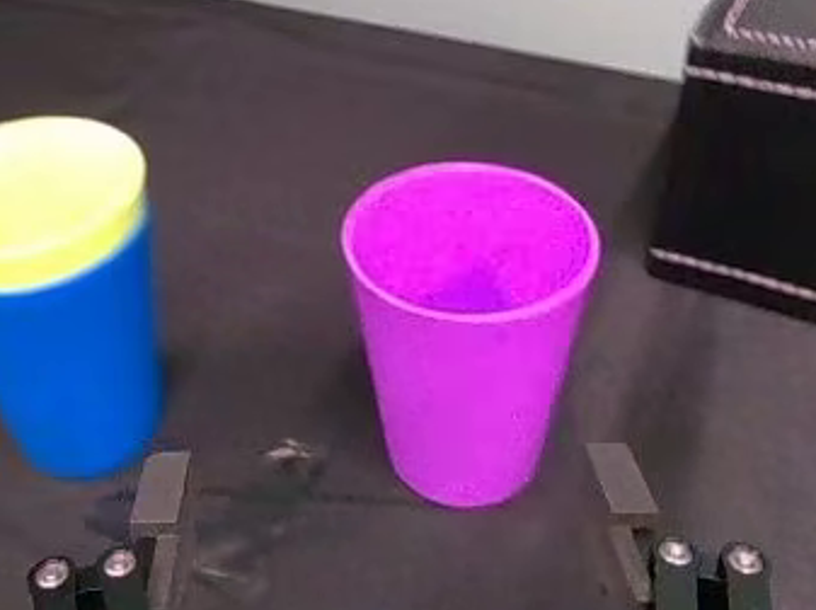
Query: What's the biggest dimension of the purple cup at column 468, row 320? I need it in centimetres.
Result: 9.2cm
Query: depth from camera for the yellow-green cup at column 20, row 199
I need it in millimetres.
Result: 282mm
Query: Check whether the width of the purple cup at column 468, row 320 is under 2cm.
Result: no
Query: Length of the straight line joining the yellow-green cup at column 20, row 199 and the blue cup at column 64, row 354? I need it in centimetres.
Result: 5.8cm
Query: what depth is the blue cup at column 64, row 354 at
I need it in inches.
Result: 9.7in
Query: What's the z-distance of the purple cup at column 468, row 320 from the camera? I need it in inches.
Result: 8.5in
